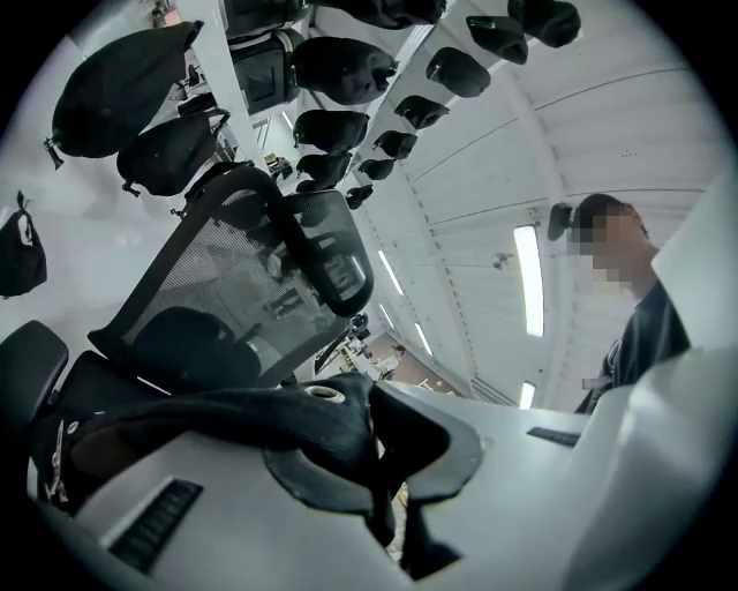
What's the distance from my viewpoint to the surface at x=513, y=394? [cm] 276.4 cm.
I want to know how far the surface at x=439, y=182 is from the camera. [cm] 200.5 cm.
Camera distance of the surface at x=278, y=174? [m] 1.257 m.
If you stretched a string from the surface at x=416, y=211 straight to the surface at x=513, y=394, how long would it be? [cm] 416.6 cm.
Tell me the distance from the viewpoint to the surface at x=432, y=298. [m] 3.888 m.
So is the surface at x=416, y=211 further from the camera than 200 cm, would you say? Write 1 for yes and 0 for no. 1
